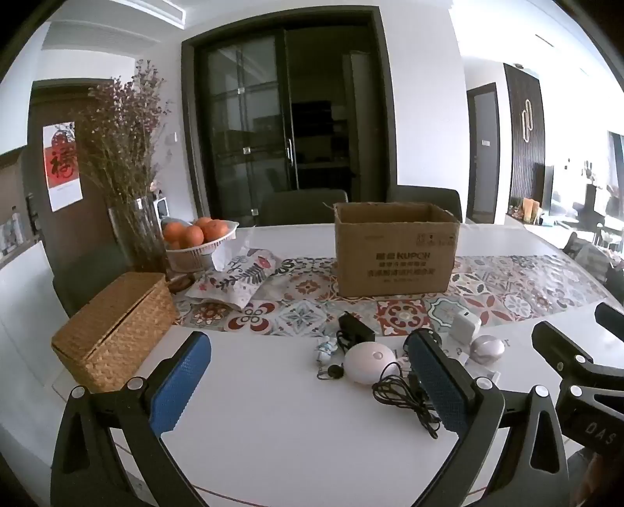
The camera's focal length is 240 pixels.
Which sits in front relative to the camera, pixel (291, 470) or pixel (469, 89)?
Pixel (291, 470).
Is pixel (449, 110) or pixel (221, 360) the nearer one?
Pixel (221, 360).
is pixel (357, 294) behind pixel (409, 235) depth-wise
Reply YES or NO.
YES.
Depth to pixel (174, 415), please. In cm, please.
6.6 centimetres.
